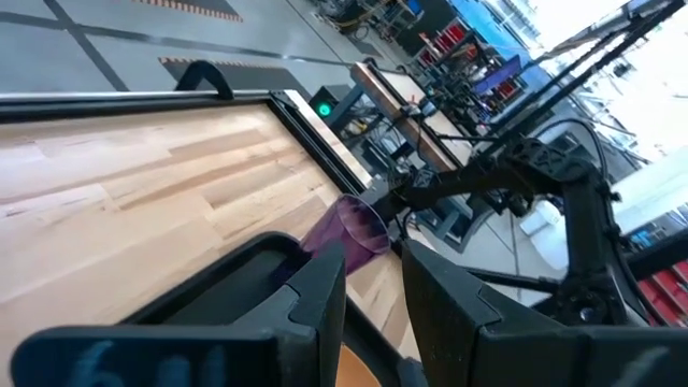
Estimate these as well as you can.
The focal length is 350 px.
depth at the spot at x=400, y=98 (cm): 185.5
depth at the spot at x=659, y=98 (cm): 435.1
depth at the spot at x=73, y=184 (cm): 38.1
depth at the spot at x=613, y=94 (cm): 460.2
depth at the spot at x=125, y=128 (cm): 47.8
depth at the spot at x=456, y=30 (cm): 494.1
